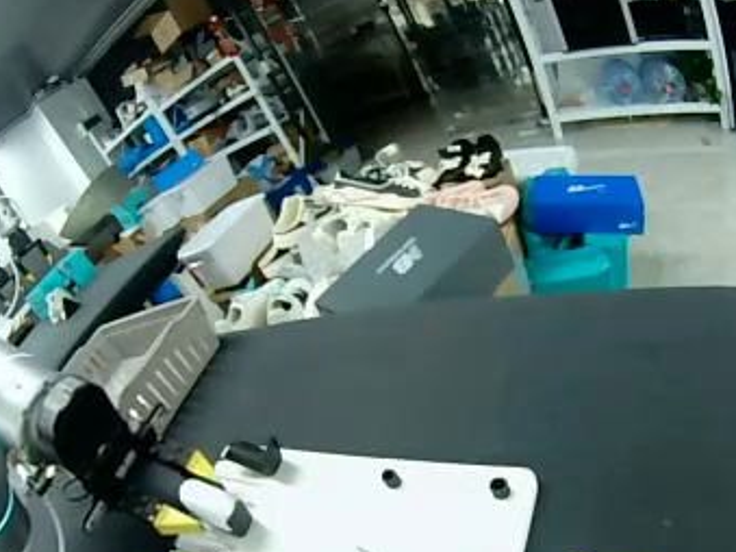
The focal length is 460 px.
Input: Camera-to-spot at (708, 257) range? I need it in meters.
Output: 1.38 m
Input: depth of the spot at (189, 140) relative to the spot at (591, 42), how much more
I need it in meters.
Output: 1.65 m
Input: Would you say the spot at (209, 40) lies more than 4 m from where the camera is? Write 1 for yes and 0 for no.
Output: 0
